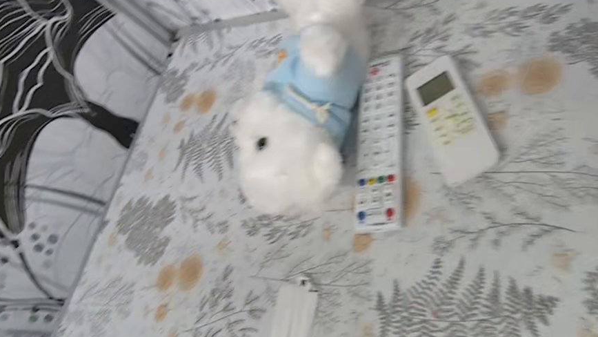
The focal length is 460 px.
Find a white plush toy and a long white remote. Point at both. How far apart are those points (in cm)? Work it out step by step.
White plush toy: pixel (290, 127), depth ≈ 44.4 cm
Long white remote: pixel (377, 201), depth ≈ 44.9 cm
Offset across the image ≈ 10.7 cm
Depth offset = 44.9 - 44.4 = 0.5 cm
Distance = √(offset across the image² + depth offset²) = √(10.7² + 0.5²) = 10.7 cm
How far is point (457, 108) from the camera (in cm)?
44.7
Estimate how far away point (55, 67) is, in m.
0.70
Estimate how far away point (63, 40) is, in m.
0.71
